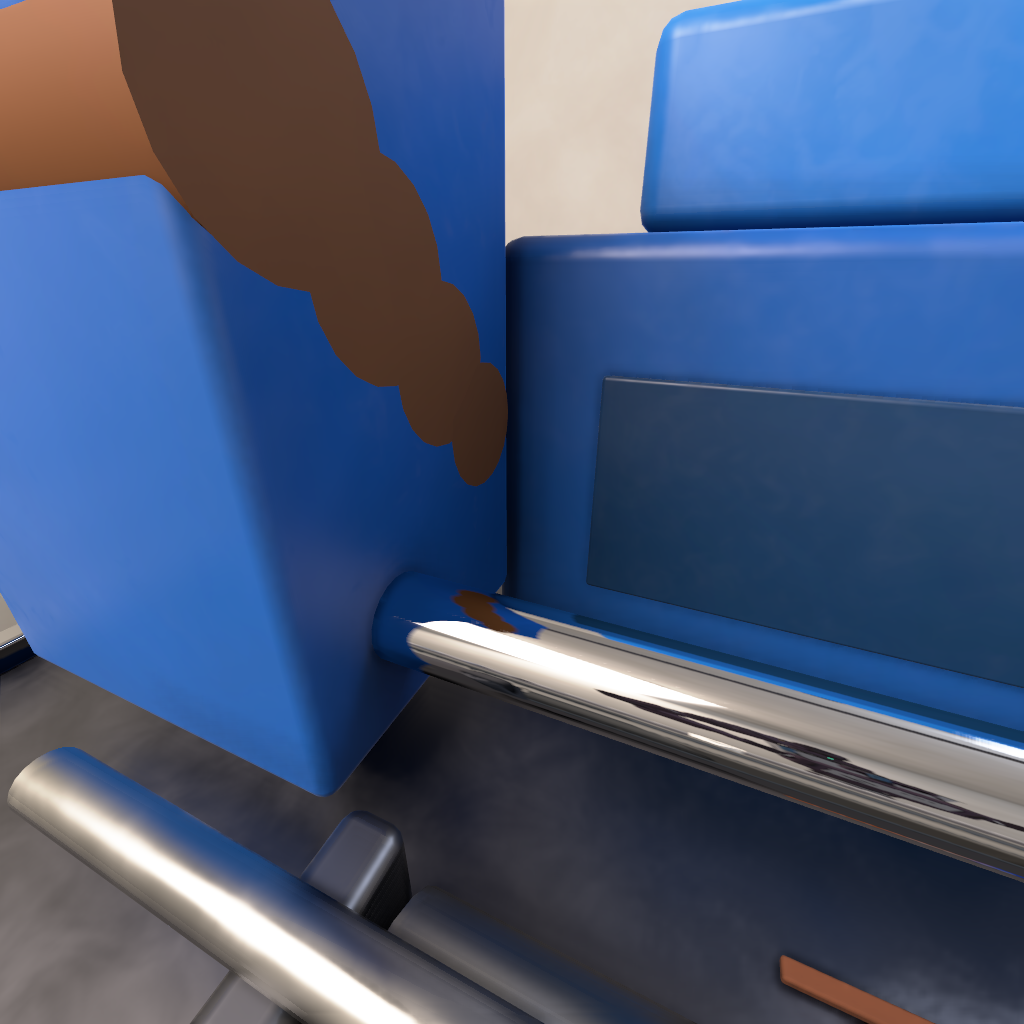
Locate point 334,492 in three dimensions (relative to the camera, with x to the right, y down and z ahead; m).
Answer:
(-0.084, -0.009, 0.231)

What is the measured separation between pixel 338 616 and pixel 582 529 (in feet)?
0.860

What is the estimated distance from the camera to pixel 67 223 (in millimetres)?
168

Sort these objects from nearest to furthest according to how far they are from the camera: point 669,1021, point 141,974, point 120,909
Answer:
point 669,1021 → point 141,974 → point 120,909

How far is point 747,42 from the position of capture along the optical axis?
12.78 inches

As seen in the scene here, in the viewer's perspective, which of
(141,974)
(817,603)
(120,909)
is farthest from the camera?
(817,603)

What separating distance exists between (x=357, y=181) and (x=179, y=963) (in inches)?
16.26

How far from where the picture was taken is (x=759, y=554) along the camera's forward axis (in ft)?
1.284

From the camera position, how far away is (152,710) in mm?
322

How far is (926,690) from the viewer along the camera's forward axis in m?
0.389

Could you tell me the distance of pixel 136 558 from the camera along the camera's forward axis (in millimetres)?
246

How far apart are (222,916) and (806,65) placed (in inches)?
22.09

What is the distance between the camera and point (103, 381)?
19.6 cm

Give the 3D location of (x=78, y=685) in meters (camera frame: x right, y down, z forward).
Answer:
(-0.401, 0.160, 0.448)

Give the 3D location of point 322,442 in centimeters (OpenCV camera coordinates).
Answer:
(-8.5, -3.1, 21.8)

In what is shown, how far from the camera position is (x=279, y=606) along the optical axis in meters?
0.216

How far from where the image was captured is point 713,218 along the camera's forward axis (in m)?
0.372

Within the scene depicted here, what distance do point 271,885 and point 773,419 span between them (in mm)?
391

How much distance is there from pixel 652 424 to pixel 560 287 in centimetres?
12.9

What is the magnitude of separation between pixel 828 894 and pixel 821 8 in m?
0.553

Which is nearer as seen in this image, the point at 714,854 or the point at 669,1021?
the point at 669,1021

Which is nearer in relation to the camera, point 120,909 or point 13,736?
point 120,909
